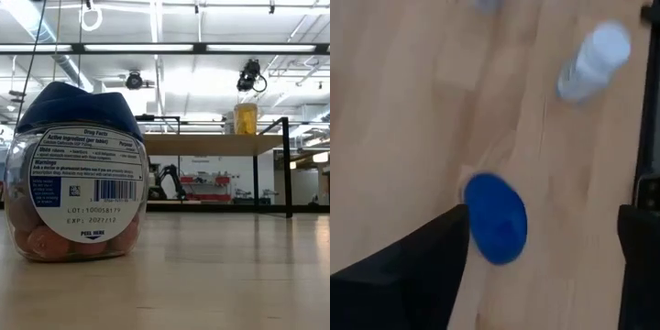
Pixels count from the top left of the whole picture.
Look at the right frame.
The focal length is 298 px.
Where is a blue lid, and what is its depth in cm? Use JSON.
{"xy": [496, 218], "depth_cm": 21.1}
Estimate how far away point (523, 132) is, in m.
0.320
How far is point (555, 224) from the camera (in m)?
0.314
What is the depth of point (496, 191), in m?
0.219
